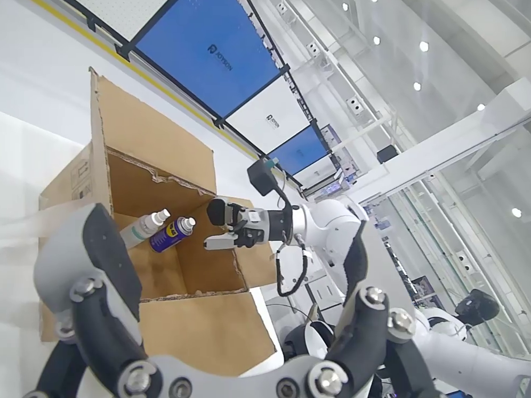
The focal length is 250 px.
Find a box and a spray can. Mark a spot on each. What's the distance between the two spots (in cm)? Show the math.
Box: at (139, 164), depth: about 42.8 cm
Spray can: at (177, 229), depth: about 52.6 cm
Offset across the image: about 12.4 cm
Depth offset = 52.6 - 42.8 = 9.8 cm
Distance = sqrt(offset across the image^2 + depth offset^2) = sqrt(12.4^2 + 9.8^2) = 15.8 cm
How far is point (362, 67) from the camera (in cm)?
603.9
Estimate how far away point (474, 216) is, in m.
5.410
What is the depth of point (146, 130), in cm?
45.6
